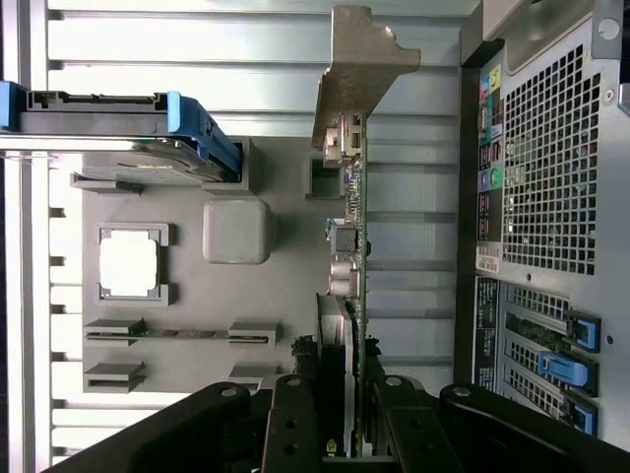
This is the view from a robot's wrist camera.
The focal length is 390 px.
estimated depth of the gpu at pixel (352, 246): 15.0 centimeters.
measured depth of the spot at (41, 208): 31.5 centimeters.
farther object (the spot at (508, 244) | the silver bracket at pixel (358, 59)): The spot at (508, 244).
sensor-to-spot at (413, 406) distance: 9.5 centimeters.
